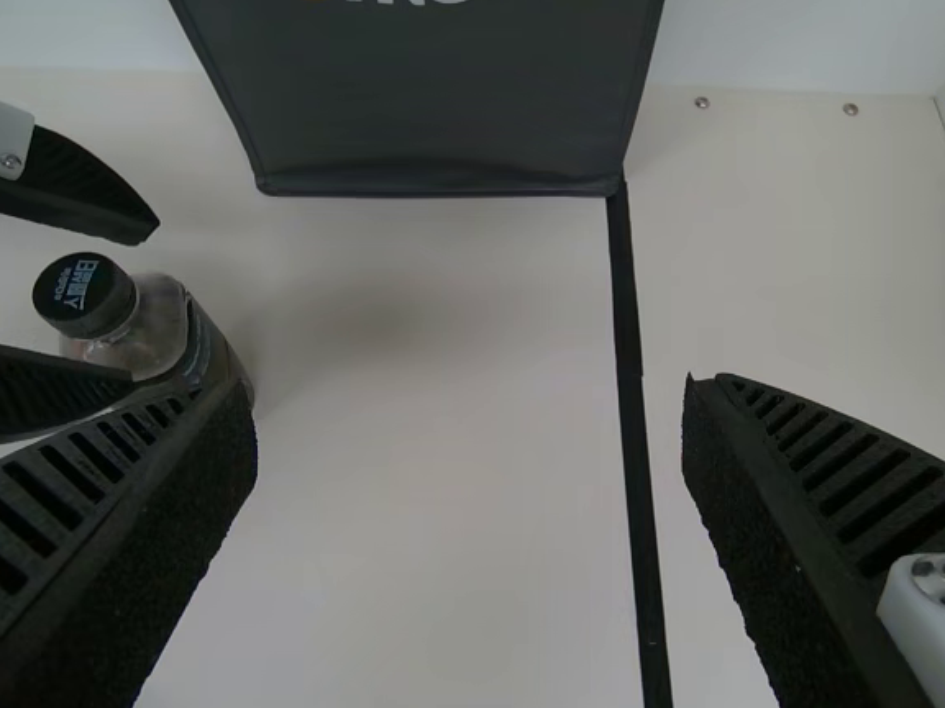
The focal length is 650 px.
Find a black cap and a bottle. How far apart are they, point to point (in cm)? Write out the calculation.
Black cap: at (84, 295), depth ≈ 29.9 cm
Bottle: at (140, 325), depth ≈ 32.7 cm
Gap in the image plane ≈ 1.6 cm
Depth gap = 32.7 - 29.9 = 2.8 cm
Total distance = √(gap in the image plane² + depth gap²) = √(1.6² + 2.8²) = 3.2 cm
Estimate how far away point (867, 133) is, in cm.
58.0
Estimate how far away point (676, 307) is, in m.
0.495
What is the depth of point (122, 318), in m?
0.313
